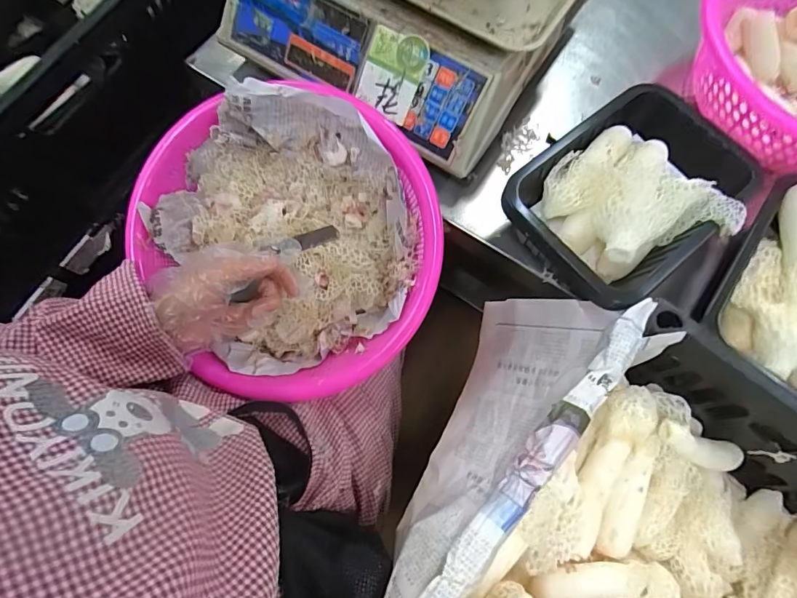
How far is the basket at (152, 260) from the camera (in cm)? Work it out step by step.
Edge pixels: (283, 81), (283, 402)
Physical size ~ 32.5 cm
Apparent size = 402 - 81 = 321 px
Focal length ~ 440 px
Distance = focal length * physical size / apparent size = 440 * 32.5 / 321 = 44.5 cm
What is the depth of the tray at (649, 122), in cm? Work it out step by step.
Edge pixels: (714, 126), (559, 282)
Physical size ~ 21.2 cm
Apparent size = sqrt((714 - 559)**2 + (282 - 126)**2) = 220 px
Distance = focal length * physical size / apparent size = 440 * 21.2 / 220 = 42.4 cm
